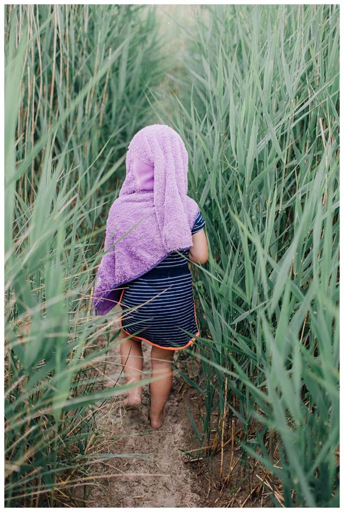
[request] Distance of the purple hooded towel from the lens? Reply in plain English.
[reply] I'd say 192 cm.
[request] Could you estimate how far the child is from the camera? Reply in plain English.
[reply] Its depth is about 193 cm.
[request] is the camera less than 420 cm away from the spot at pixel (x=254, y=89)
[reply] Yep
